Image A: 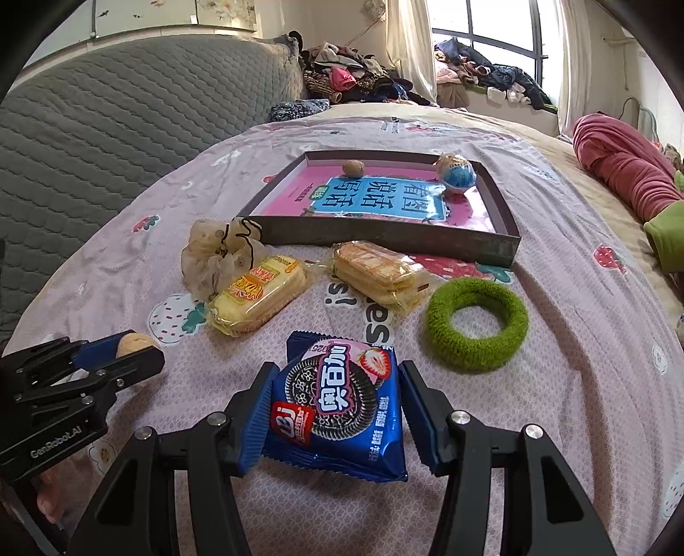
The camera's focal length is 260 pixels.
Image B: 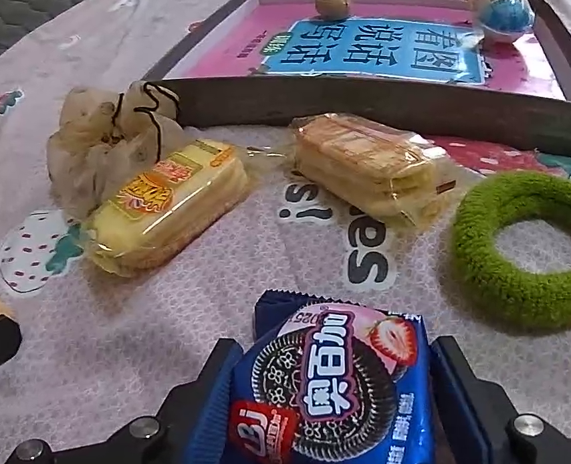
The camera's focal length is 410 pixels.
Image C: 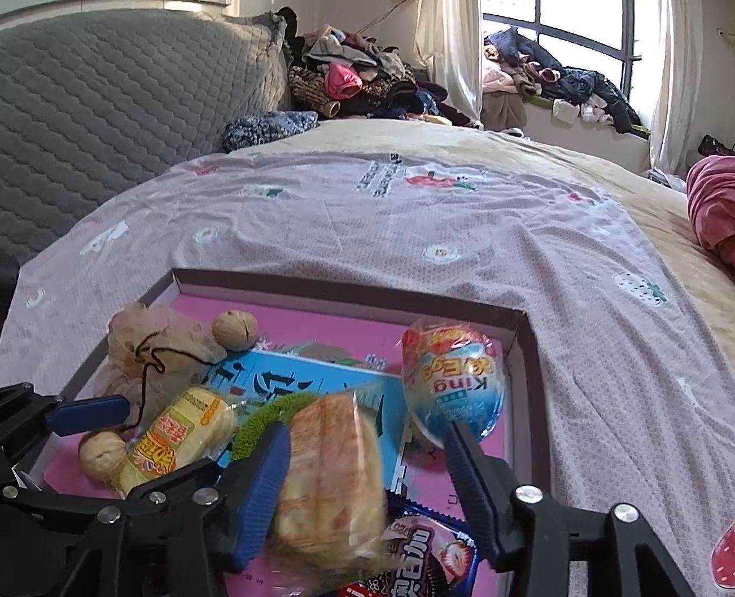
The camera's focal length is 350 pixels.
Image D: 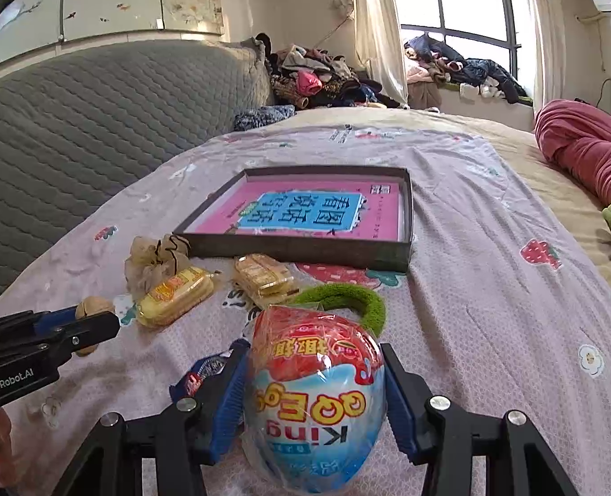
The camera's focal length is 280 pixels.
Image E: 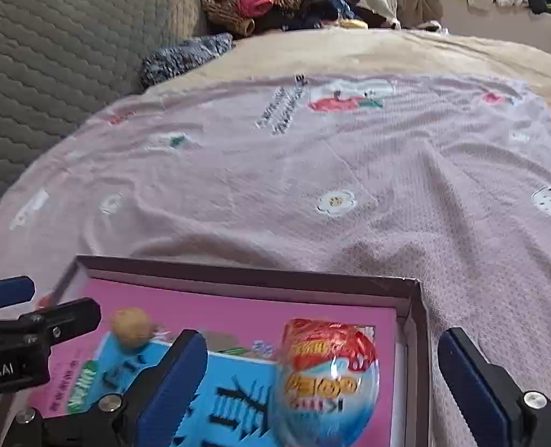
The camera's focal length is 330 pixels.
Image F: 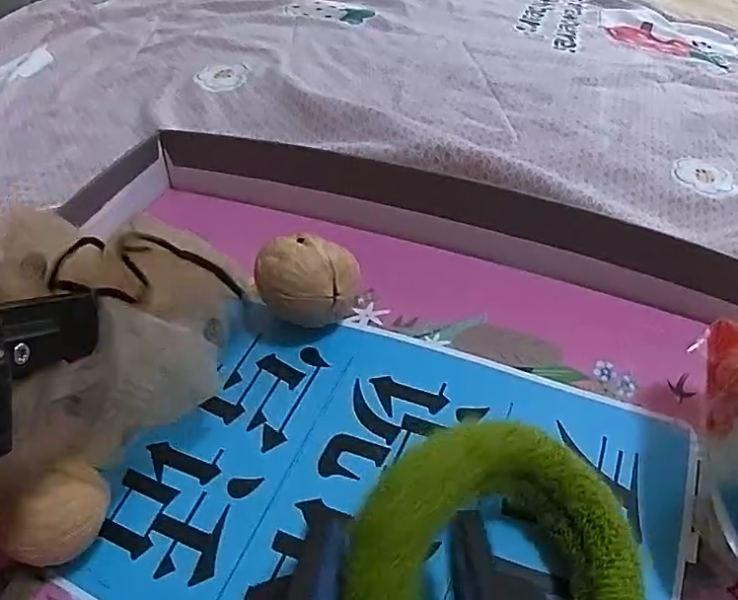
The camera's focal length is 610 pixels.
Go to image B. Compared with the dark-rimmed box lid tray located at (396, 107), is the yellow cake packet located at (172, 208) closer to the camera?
Yes.
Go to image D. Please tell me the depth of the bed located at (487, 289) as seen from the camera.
About 0.218 m.
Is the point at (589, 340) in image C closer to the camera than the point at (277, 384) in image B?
No.
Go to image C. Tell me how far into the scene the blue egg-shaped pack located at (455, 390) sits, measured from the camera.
About 0.155 m.
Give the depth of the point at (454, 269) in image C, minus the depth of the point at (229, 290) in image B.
0.152 m.
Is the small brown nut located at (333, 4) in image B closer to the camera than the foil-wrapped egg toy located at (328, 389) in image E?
No.
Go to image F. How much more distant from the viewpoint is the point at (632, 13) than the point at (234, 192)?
About 0.260 m.
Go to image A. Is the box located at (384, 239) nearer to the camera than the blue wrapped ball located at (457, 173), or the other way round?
The box.
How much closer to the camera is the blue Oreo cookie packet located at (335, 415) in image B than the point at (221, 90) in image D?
1.066 m.
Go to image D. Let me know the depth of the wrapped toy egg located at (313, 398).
About 0.071 m.
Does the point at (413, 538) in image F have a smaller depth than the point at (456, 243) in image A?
Yes.
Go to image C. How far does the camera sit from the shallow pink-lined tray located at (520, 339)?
About 0.222 m.
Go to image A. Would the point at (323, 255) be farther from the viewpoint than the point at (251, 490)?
Yes.
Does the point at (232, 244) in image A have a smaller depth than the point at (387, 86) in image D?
Yes.
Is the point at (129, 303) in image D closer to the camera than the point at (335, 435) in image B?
No.
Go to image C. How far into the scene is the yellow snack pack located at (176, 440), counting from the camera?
About 0.149 m.
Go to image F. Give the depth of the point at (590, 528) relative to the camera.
About 0.124 m.
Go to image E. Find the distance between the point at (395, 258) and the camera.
About 0.235 m.
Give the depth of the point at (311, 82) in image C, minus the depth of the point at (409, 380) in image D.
1.301 m.
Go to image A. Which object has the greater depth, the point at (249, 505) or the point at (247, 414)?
The point at (249, 505).
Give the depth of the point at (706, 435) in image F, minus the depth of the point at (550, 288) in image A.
-0.051 m.
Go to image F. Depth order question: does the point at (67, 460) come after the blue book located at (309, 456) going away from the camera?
No.
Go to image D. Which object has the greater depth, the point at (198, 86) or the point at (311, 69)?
The point at (311, 69).
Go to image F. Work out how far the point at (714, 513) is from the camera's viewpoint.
About 0.126 m.
